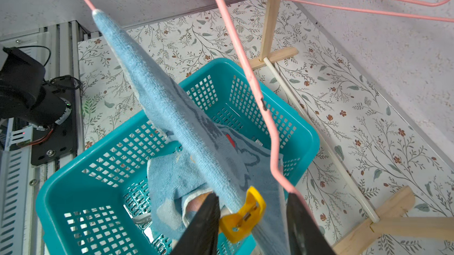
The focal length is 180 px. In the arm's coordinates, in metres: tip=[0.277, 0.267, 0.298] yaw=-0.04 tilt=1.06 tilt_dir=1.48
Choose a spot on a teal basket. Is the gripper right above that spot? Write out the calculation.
Teal basket: pixel (91, 198)
Spot straight below the gripper: (253, 204)
Gap right in the image ≈ -0.240 m
Gap up in the image ≈ 0.028 m
Image right, in the arm's axes = (cos(yaw), sin(yaw)) = (cos(-0.04), sin(-0.04)) = (0.999, -0.040)
Image up, in the arm's axes = (-sin(yaw), cos(yaw)) = (0.040, 0.999)
Move = gap right × image right + gap up × image up = -0.240 × (0.999, -0.040) + 0.028 × (0.040, 0.999) = (-0.239, 0.038) m
New position = tip + move = (0.277, 0.267) + (-0.239, 0.038) = (0.038, 0.305) m
Length of the move = √((-0.239)² + 0.038²) = 0.242 m
Lined up (within 0.02 m)? 0.242 ≥ 0.02, so no
